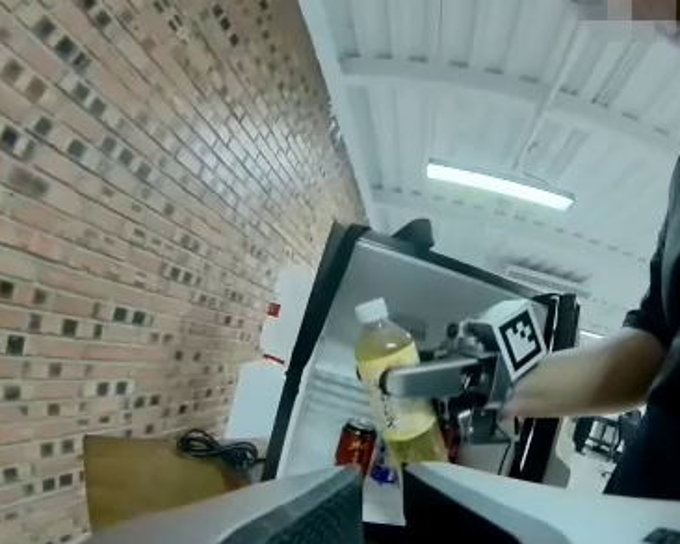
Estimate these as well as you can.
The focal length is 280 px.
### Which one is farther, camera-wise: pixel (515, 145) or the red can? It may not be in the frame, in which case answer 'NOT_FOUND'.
pixel (515, 145)

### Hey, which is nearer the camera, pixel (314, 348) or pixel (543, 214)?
pixel (314, 348)

